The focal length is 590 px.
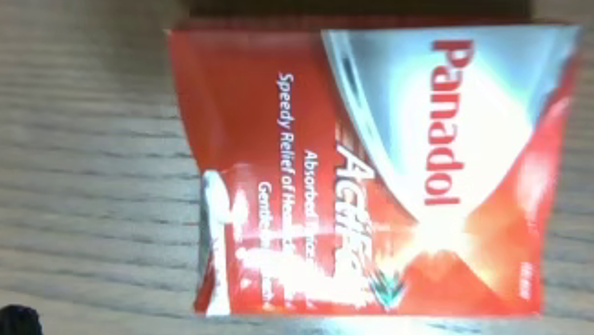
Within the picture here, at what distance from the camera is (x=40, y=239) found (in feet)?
0.574

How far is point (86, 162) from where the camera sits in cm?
16.5

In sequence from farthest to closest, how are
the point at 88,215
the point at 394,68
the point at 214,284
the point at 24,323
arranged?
the point at 88,215
the point at 214,284
the point at 394,68
the point at 24,323

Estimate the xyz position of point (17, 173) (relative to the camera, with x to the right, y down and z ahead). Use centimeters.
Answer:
(-7.8, 0.2, 16.7)

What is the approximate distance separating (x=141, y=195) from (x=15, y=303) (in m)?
0.055

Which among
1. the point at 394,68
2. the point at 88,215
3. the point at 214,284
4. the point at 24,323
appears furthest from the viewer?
the point at 88,215

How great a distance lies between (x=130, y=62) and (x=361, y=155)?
69 mm

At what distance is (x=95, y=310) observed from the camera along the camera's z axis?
7.23 inches

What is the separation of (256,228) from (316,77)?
37 millimetres

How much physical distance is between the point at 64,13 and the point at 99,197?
5.2 centimetres

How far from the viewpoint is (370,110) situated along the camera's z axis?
0.122 metres

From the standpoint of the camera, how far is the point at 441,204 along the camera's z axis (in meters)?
0.130

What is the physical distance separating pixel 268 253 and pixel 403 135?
0.040m

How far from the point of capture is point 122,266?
0.583ft

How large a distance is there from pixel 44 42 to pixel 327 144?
8.2 centimetres

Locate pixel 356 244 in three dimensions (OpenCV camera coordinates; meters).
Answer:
(0.013, 0.017, 0.135)

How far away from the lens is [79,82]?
0.157 metres

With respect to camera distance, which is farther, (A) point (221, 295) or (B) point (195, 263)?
(B) point (195, 263)

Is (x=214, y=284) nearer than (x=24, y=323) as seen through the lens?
No

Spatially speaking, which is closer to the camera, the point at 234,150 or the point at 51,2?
the point at 234,150

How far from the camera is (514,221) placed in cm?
13.2

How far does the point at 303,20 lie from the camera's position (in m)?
0.149

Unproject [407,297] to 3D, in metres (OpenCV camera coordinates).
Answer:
(0.026, 0.031, 0.142)
